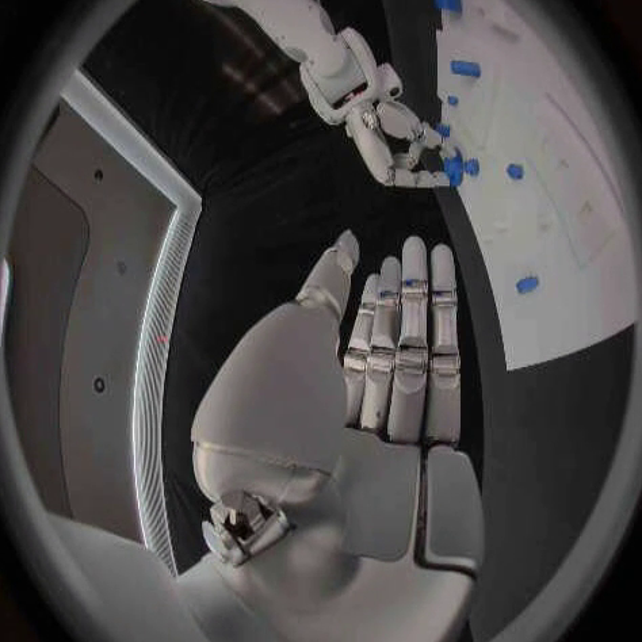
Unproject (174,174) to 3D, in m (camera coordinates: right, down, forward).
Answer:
(-1.381, -1.096, 1.192)

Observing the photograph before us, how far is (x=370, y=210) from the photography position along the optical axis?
0.725 m

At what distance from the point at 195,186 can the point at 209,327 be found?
52.53 inches

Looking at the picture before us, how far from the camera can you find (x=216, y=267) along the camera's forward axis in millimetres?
1067

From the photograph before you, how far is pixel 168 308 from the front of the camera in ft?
3.725

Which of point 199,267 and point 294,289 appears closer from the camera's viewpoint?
point 294,289

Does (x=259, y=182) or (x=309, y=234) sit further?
(x=259, y=182)

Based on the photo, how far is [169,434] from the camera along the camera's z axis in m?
0.905

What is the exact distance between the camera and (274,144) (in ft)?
3.609

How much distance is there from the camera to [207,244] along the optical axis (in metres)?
1.198

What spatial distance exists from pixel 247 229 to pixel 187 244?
2.604 ft

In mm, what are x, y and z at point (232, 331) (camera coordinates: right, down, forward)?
(-446, 41, 869)

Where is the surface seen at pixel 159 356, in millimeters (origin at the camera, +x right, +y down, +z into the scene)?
(-1162, 209, 1016)

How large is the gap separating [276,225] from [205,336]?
2.131 ft

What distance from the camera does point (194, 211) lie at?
140.2 cm

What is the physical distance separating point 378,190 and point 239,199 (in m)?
0.997

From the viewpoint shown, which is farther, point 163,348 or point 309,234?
point 163,348

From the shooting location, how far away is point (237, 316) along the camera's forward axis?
87.6cm

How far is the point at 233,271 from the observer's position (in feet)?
3.205

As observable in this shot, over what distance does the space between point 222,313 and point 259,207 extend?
56.4cm

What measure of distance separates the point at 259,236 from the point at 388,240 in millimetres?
687
